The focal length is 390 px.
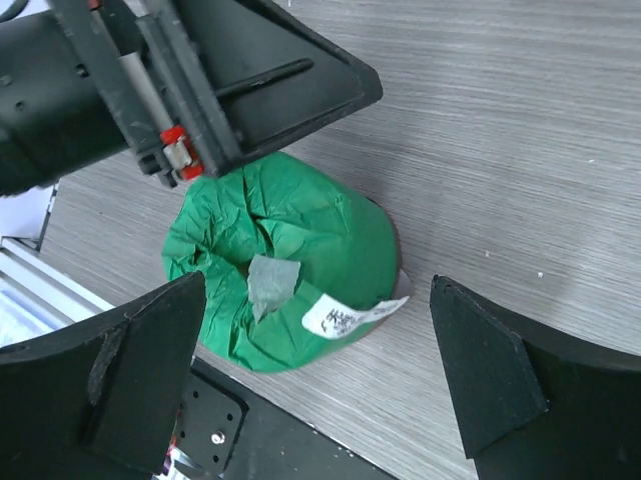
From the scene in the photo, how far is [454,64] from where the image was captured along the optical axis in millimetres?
284

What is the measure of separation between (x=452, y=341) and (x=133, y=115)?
0.133 m

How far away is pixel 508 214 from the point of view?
10.33 inches

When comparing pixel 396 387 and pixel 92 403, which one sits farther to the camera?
pixel 396 387

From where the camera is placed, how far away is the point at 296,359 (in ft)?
0.615

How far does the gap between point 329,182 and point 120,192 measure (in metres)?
0.311

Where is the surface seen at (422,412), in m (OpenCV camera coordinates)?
(0.071, 0.123, 0.277)

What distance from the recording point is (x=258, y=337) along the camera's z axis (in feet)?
0.594

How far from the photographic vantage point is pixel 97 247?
0.430 metres

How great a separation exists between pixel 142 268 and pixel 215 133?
319mm

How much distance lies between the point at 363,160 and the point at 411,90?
0.063 m

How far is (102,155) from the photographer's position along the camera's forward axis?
158mm

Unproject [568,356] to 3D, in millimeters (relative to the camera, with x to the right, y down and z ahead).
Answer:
(46, 22, 73)

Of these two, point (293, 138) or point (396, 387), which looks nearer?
point (293, 138)

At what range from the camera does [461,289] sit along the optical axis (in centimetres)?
12.5

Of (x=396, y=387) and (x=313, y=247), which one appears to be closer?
(x=313, y=247)

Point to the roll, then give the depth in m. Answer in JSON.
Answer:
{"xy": [318, 309], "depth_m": 0.176}

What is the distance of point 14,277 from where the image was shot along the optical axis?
483 millimetres
